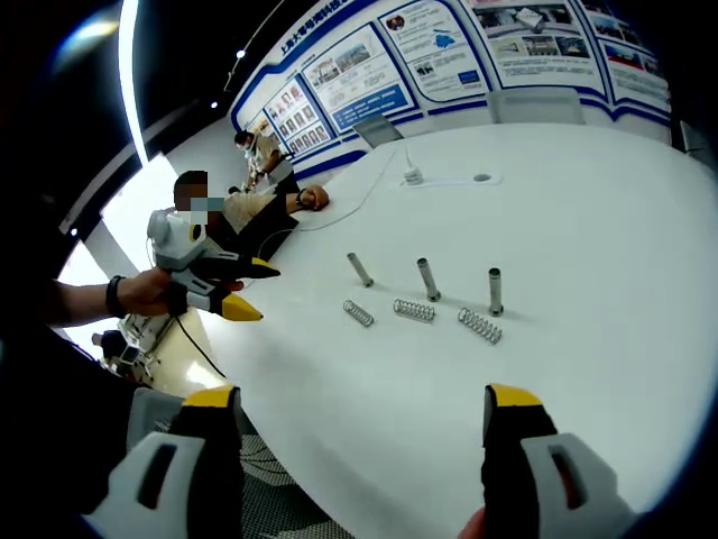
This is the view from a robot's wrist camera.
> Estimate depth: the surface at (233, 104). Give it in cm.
297.1 centimetres.
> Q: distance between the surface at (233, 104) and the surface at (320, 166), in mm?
2332 millimetres.
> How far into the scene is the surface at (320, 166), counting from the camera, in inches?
125.0 inches.
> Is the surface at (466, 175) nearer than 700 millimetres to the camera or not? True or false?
True.
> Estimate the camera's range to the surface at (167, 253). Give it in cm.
21.1 centimetres.
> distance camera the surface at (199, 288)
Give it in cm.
22.5 centimetres.
